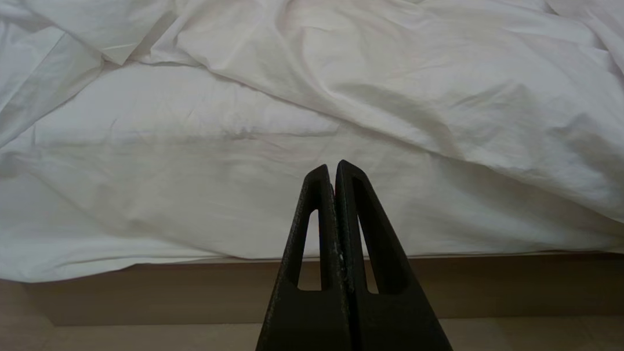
The spot at column 395, row 14 and the duvet near column 391, row 83: distance? No need to be exact.
17 cm
Tell me the distance from the viewpoint to the duvet near column 391, row 83. No need to be exact.
47 cm
Checking: how far is the spot at column 188, row 231 from my camera right now? No need to be exact.
56 cm
What's the range from the camera to the spot at column 318, row 26? No need to be exact.
54 cm
Give the depth of the spot at column 280, row 105 relative to the camera. No need to be exact.
50 cm
